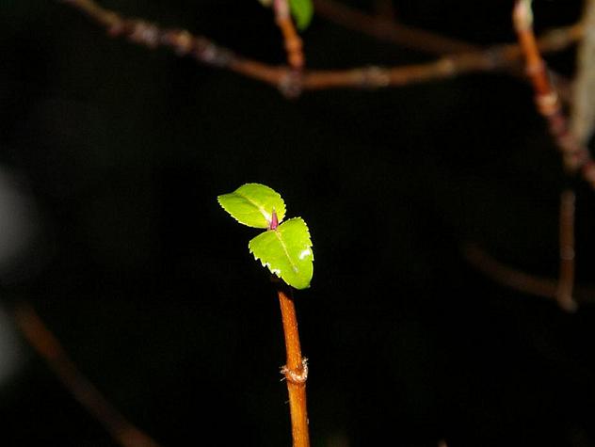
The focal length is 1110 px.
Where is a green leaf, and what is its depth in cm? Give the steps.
Position in the image: (286, 252)
Edge pixels: (270, 230), (309, 286)
Size in the image = √((309 − 270)² + (286 − 230)²) = 68 px
Actual size ≈ 2.2 cm
Distance from the camera = focal length × actual size ÷ size in the image = 1110 × 2.2 ÷ 68 = 35.9 cm
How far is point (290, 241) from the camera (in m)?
0.359
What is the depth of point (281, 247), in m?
0.356
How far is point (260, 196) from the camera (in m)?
0.379
